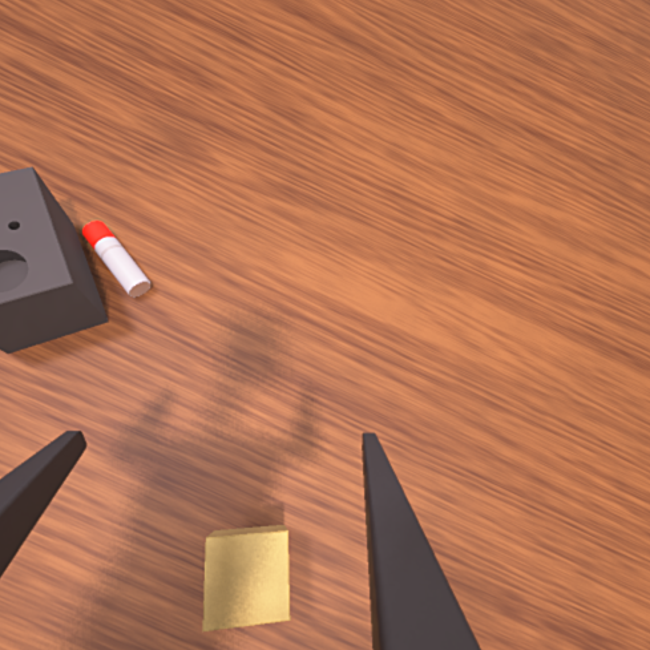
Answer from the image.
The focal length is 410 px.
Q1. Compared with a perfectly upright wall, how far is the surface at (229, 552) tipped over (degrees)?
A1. 90°.

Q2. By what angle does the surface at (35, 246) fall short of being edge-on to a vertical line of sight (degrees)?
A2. 90°.

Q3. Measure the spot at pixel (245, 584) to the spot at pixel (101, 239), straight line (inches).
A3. 8.2 inches.

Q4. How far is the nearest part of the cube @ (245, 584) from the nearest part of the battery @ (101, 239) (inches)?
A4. 5.7 inches.

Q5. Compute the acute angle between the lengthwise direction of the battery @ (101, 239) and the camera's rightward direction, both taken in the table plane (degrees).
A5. 51°.

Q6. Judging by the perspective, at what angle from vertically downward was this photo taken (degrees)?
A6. 24°.

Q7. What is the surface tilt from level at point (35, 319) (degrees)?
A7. 90°.

